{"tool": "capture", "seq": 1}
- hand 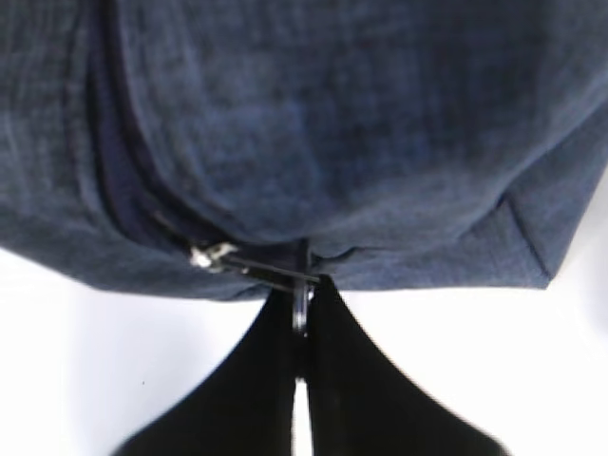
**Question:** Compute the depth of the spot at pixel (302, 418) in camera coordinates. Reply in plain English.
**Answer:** The depth of the spot at pixel (302, 418) is 22.5 cm.

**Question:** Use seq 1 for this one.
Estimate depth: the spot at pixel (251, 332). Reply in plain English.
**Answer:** The depth of the spot at pixel (251, 332) is 9.0 cm.

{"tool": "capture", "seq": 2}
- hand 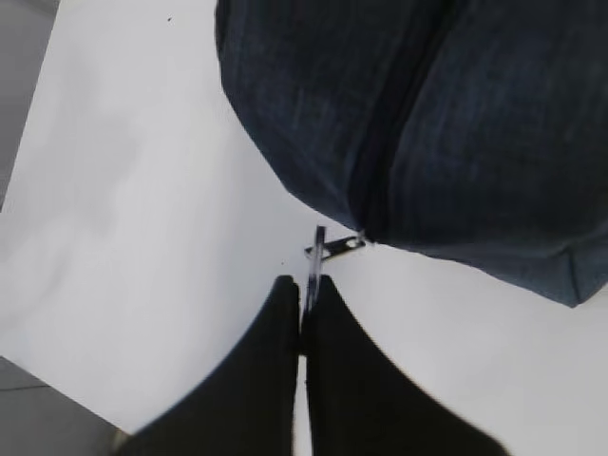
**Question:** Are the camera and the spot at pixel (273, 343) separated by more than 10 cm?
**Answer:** No

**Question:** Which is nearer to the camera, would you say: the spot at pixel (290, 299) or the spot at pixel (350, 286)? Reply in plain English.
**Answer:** In this photo, of the spot at pixel (290, 299) and the spot at pixel (350, 286), the one closer to the camera is the spot at pixel (290, 299).

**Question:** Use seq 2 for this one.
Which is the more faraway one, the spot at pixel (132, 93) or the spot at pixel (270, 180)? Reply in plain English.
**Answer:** Out of the spot at pixel (132, 93) and the spot at pixel (270, 180), the one further from the camera is the spot at pixel (132, 93).

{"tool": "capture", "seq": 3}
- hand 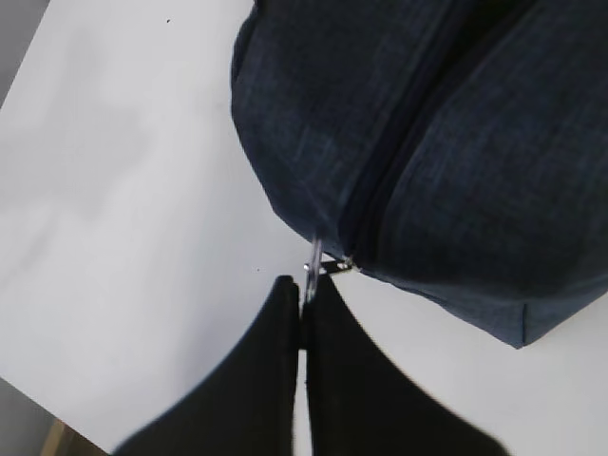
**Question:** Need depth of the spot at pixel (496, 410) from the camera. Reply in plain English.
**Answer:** The distance between the lens and the spot at pixel (496, 410) is 25.2 cm.

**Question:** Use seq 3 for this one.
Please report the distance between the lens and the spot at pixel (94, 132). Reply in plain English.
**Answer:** The range from the camera to the spot at pixel (94, 132) is 49.0 cm.

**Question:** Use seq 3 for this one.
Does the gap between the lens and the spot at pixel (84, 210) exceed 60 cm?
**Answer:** No

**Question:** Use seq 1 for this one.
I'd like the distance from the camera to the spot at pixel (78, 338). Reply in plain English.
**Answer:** The camera is separated from the spot at pixel (78, 338) by 30.5 cm.

